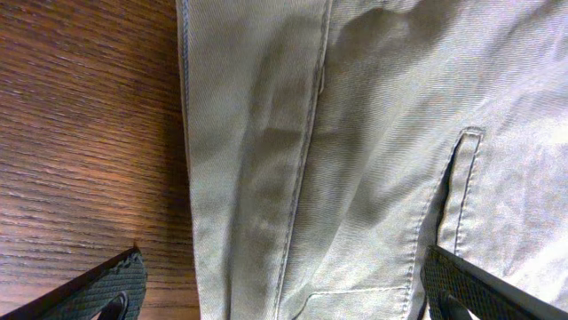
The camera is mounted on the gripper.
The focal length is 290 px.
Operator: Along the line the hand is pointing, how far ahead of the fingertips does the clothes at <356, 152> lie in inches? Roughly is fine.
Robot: 1 inch
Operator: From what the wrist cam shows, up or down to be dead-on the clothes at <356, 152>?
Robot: up
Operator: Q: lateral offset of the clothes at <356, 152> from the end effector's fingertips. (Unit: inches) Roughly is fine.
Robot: 1 inch to the right
